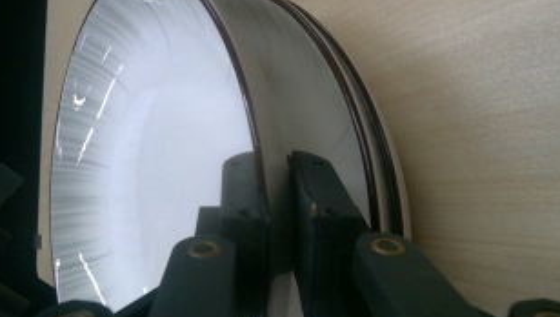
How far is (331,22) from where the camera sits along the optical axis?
0.511 ft

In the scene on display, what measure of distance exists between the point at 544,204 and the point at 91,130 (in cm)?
19.4

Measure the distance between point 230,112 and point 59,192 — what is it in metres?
0.128

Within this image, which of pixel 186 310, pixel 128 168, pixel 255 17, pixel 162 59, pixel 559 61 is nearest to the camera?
pixel 186 310

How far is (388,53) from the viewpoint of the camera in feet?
0.449

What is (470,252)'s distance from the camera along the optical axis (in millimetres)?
115

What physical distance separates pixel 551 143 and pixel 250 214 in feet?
0.256

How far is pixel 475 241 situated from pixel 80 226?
7.61 inches

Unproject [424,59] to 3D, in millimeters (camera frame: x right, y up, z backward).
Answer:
(44, 31, -128)

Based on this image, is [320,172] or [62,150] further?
[62,150]

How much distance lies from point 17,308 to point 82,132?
0.828ft

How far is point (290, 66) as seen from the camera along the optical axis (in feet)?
0.387

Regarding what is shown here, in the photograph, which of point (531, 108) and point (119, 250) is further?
point (119, 250)

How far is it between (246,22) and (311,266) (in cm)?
9.0

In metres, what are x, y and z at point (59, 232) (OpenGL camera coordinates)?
(-0.127, -0.043, -0.215)

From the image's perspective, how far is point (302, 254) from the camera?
8.0 cm

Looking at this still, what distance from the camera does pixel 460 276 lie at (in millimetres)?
116

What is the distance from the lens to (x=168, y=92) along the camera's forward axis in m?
0.181

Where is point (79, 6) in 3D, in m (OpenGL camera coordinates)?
(-0.242, 0.184, -0.450)

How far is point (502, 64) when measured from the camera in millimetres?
111

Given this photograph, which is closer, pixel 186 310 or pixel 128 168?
pixel 186 310

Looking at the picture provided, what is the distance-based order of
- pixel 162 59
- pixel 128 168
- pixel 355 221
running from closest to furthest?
1. pixel 355 221
2. pixel 162 59
3. pixel 128 168

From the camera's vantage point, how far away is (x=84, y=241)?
214 millimetres
